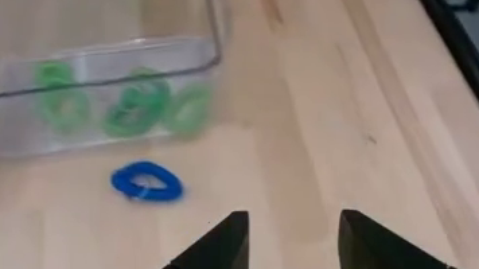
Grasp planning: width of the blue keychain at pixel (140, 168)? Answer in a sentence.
A grasp on the blue keychain at pixel (140, 168) requires a jaw opening of about 36 millimeters.
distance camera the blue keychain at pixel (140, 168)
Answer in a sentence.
Looking through the camera, the blue keychain at pixel (140, 168) is about 389 millimeters away.
